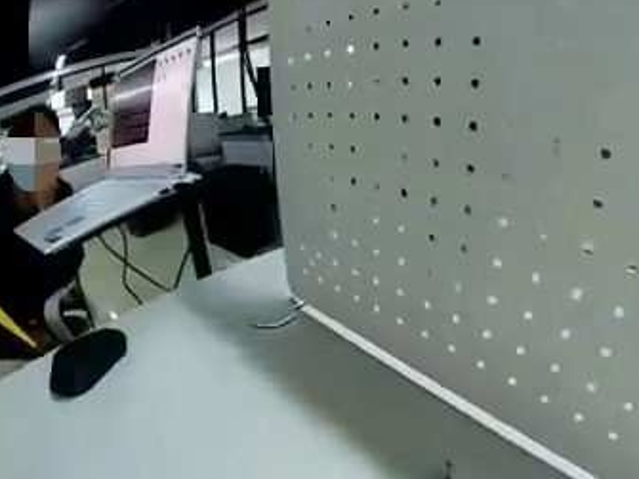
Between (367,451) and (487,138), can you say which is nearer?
(487,138)

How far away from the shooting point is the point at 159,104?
636 millimetres

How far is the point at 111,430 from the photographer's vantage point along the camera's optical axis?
11.09 inches

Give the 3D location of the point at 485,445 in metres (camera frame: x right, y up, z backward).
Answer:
(0.115, -0.140, -0.236)

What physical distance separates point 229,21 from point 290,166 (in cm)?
611.2

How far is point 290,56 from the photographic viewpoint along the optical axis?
33.3 cm

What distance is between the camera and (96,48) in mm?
4591

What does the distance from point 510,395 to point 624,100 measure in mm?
200

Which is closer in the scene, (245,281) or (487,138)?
(487,138)

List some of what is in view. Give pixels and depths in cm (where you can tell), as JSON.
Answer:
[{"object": "black mouse", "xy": [88, 359], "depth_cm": 34.8}, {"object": "laptop", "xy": [151, 136], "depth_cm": 65.9}, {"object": "white pegboard mounting plate", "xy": [636, 231], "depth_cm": 14.9}, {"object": "seated person", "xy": [23, 231]}]

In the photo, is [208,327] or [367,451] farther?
[208,327]

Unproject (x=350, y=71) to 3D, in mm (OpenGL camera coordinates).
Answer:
(18, 126, -280)

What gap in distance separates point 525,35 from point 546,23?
0.045 feet

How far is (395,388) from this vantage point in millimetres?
303

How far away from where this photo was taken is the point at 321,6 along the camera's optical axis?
0.935 ft

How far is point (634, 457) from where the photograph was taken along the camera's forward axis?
0.157 meters

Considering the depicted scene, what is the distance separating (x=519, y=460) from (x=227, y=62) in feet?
18.984

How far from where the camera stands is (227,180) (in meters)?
2.714
